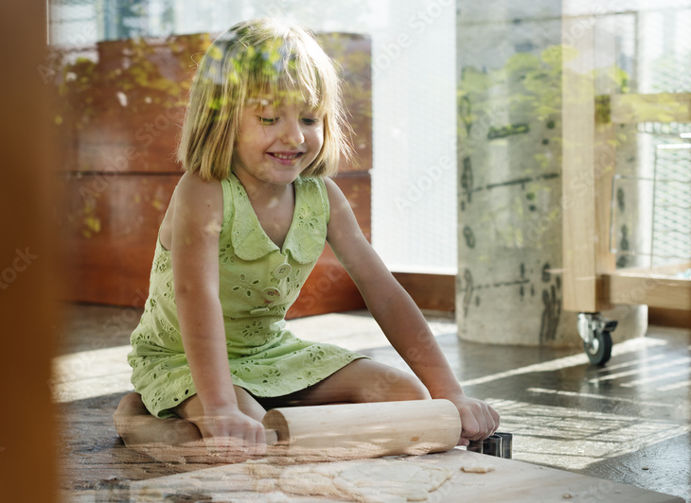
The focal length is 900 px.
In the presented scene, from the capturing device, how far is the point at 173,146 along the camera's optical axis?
3.48 ft

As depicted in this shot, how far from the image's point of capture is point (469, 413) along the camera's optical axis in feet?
3.48

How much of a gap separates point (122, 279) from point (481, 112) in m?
0.70

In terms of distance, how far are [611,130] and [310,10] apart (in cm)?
45

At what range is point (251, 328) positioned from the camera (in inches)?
44.9

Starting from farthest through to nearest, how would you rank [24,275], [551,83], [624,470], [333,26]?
[551,83], [333,26], [624,470], [24,275]

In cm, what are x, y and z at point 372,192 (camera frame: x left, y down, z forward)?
(-4, -8, 119)

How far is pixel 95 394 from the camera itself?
2.99 feet

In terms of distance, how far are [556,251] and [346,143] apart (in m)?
0.43

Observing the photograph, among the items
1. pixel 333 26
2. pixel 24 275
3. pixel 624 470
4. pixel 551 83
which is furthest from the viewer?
pixel 551 83

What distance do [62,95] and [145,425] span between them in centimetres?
58

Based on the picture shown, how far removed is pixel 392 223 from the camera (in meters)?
1.18

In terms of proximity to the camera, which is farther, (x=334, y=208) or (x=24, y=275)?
(x=334, y=208)

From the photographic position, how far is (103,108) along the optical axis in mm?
809

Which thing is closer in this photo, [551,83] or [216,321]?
[216,321]

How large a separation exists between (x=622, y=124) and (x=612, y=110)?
0.21ft

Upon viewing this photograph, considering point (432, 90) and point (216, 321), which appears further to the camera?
point (432, 90)

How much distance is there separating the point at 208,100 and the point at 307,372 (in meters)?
0.37

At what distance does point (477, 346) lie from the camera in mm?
1258

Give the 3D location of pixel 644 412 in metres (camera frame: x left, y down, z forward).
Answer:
(-0.37, 0.20, 1.14)

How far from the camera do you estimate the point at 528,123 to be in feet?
4.60

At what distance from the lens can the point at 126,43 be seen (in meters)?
0.94

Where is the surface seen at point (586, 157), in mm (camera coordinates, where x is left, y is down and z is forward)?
(-347, -136, 1297)
